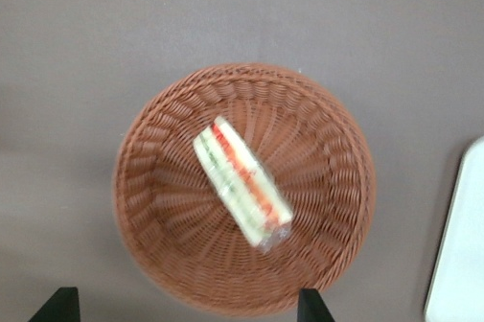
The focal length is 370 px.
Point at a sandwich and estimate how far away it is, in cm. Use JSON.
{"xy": [242, 182], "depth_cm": 36.9}
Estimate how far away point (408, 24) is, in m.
0.425
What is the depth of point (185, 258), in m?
0.474
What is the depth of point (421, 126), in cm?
44.7
